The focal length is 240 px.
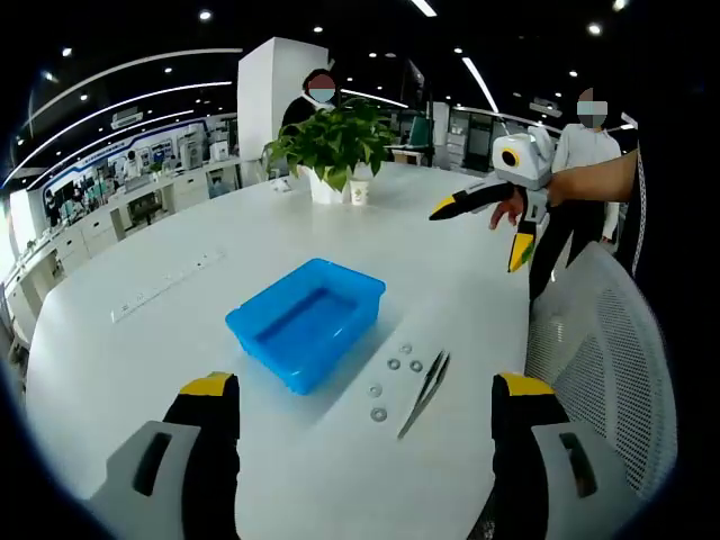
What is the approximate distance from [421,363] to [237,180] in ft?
14.188

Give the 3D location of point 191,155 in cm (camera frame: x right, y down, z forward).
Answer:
(-244.7, -162.6, 240.9)

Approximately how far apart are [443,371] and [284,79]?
377.8cm

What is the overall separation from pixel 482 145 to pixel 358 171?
561.5 centimetres

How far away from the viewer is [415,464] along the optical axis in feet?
0.513

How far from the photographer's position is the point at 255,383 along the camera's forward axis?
0.728 ft

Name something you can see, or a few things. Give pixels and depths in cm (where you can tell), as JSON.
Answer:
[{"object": "mesh chair", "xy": [608, 361]}, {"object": "container", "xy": [306, 320], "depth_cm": 30.7}]

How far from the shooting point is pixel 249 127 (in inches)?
116.04

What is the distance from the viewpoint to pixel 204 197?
2.197 m

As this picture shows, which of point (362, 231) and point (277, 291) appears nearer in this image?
point (277, 291)

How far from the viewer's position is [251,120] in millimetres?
2864

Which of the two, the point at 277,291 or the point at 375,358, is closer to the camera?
the point at 375,358

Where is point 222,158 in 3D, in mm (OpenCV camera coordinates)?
(-2166, -1712, 2846)

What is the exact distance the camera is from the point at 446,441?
17.3 cm

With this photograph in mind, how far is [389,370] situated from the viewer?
0.248m

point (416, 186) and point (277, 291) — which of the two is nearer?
point (277, 291)

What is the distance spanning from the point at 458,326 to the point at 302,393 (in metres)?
0.219

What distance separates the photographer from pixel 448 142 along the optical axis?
16.511 ft
